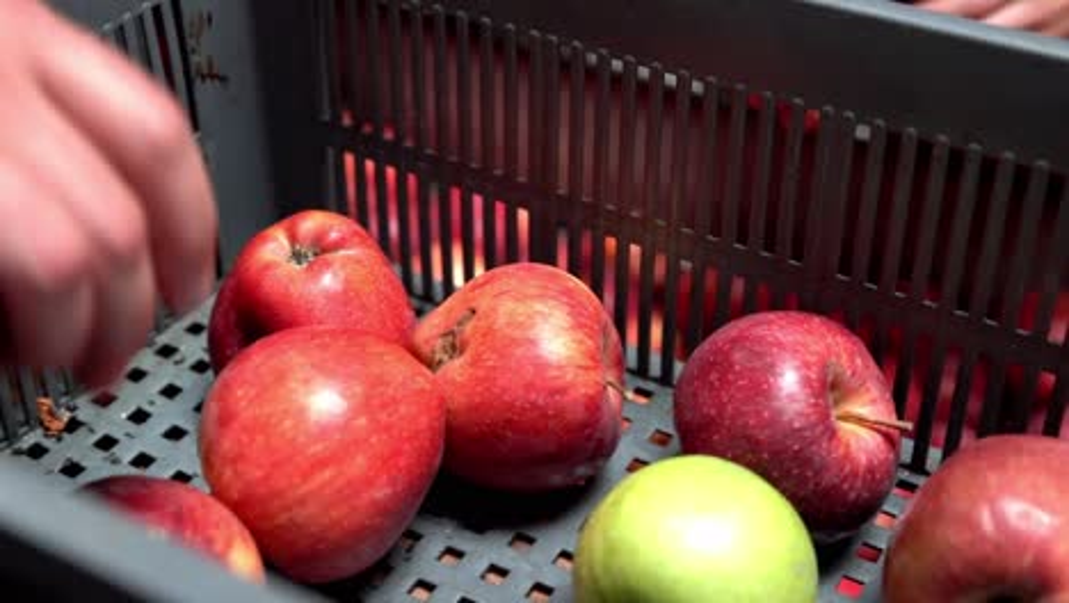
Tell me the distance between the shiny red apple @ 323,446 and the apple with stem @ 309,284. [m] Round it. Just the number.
0.09
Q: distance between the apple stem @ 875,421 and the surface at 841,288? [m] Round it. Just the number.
0.06
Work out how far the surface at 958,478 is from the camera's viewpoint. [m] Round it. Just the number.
0.72
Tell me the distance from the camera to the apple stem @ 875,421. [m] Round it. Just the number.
0.77
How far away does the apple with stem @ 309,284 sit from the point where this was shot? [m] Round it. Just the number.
0.81
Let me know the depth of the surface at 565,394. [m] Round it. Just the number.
0.77
